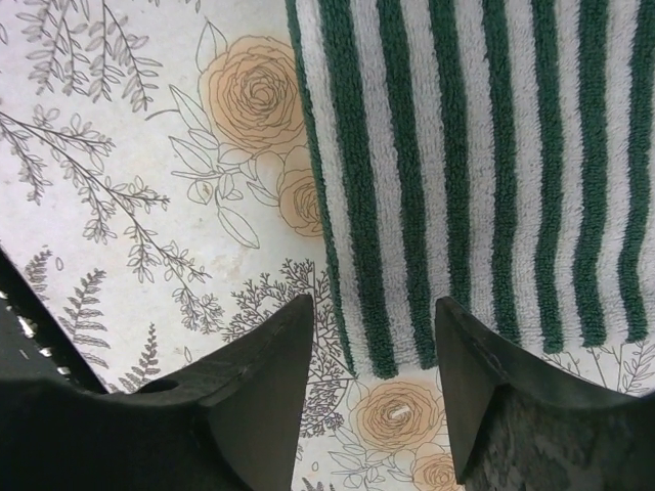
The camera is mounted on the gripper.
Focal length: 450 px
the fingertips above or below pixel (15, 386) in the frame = above
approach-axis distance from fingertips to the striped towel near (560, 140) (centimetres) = 4.4
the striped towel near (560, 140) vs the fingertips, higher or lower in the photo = higher
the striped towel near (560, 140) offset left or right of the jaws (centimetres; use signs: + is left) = -6.4
